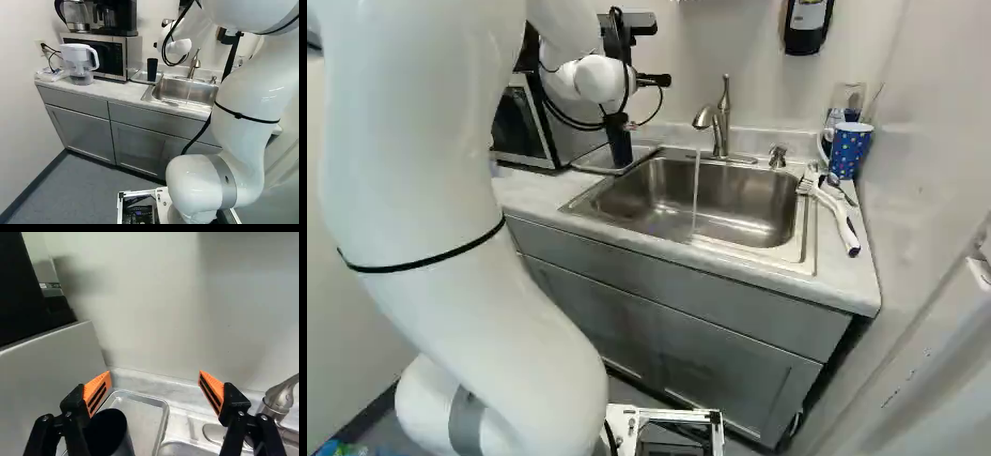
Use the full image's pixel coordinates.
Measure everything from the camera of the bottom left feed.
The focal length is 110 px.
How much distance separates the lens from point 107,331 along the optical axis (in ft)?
1.375

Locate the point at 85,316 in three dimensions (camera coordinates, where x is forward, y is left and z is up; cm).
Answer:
(41.7, 25.6, 12.3)

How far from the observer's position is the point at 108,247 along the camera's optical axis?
0.952ft

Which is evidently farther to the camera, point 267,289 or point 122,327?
point 122,327

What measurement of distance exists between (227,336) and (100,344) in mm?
447

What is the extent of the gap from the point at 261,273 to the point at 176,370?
1.084 ft

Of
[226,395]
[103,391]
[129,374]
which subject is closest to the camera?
[226,395]

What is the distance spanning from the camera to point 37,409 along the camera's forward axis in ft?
0.720

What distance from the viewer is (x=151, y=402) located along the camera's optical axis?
16.67 inches

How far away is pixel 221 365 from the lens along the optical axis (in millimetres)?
345

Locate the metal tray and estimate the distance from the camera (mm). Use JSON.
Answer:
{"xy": [148, 416], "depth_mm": 388}

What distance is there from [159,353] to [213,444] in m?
0.304

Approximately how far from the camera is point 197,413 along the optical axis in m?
0.390

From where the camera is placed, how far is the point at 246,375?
1.099ft

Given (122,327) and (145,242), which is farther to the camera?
(122,327)

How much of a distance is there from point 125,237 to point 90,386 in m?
0.347

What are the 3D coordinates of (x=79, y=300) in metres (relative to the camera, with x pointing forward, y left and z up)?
(0.393, 0.266, 0.173)

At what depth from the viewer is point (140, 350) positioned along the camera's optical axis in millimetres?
413
